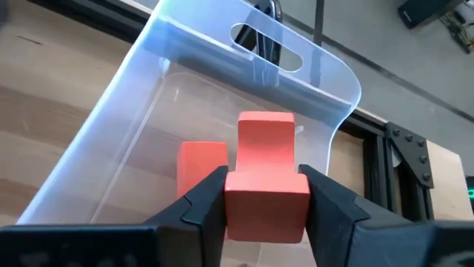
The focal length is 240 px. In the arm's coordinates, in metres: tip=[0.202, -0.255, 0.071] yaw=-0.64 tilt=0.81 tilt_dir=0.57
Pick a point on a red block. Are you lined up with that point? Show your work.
Red block: at (267, 190)
Where the gripper would land if lowered vertically: (264, 175)
Offset right in the image: about -0.010 m
Offset up in the image: about -0.010 m
Image right, in the arm's axes = (cos(yaw), sin(yaw)) = (cos(-0.64), sin(-0.64)) = (0.802, -0.597)
Image up, in the arm's axes = (-sin(yaw), cos(yaw)) = (0.597, 0.802)
Move = offset right * image right + offset up * image up = -0.010 * (0.802, -0.597) + (-0.010) * (0.597, 0.802) = (-0.014, -0.002) m
Goal = tip + move = (0.202, -0.255) + (-0.014, -0.002) = (0.188, -0.257) m
Length of the move = sqrt((-0.014)^2 + (-0.002)^2) = 0.014 m
Lined up (within 0.02 m)? 0.014 < 0.02, so yes
